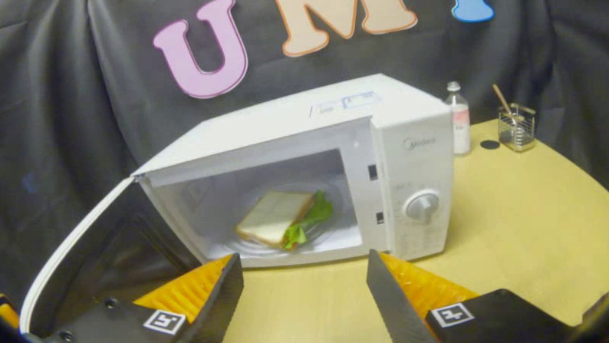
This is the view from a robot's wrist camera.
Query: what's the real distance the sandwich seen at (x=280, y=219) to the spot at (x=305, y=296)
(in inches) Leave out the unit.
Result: 6.2
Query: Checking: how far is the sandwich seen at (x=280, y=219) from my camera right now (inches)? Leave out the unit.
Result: 16.6
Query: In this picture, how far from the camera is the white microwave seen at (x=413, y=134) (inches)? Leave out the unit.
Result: 8.6
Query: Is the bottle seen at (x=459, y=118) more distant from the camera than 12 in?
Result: Yes.
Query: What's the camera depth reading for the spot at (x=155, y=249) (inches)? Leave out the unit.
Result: 11.4
